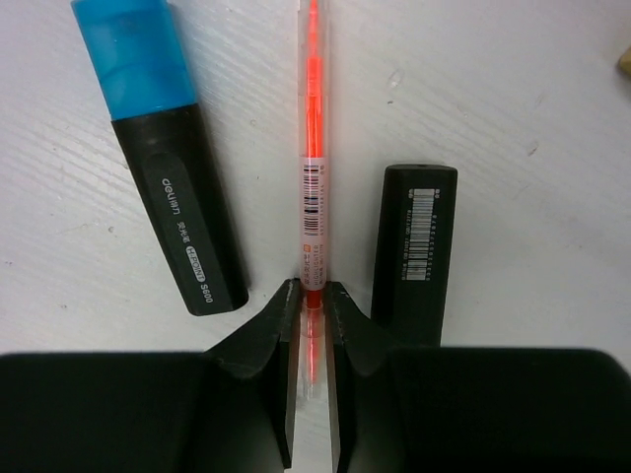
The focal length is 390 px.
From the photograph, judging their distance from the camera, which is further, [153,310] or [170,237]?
[153,310]

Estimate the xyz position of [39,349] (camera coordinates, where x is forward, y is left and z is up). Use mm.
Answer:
(161, 114, -48)

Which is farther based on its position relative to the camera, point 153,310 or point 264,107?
point 153,310

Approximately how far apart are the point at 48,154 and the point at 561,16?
0.17 m

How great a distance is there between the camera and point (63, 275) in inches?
5.82

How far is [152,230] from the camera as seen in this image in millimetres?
140

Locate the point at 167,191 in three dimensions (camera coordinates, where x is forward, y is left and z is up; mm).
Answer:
(120, 45, 13)

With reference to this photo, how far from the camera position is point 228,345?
3.32 inches

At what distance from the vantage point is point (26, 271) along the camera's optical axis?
0.15 meters

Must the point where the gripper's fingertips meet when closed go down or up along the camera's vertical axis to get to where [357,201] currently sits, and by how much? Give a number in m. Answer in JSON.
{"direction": "up", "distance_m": 0.032}

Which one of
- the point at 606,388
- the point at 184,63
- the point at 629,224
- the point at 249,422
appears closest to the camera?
the point at 606,388

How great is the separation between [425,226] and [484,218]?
2.7 centimetres

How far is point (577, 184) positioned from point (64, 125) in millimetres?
175

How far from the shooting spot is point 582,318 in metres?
0.15

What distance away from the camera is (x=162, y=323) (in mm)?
155

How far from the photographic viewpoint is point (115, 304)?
15.2 centimetres

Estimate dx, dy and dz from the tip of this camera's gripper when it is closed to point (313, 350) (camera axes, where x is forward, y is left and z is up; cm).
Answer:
(0.5, 0.0, -2.5)

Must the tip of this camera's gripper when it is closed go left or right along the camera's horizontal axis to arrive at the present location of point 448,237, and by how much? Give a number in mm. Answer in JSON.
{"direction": "right", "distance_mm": 45}

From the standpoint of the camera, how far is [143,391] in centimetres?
3.2

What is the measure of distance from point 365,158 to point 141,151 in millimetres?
70

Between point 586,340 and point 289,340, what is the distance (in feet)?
0.43

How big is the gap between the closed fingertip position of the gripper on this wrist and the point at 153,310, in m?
0.06

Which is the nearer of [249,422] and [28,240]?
[249,422]

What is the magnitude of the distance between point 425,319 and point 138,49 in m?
0.12

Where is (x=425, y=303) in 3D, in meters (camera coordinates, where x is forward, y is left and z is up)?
(0.135, -0.039, -0.024)

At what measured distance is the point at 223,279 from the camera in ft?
0.44

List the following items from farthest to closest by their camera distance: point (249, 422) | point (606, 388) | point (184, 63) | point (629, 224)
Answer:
point (629, 224)
point (184, 63)
point (249, 422)
point (606, 388)
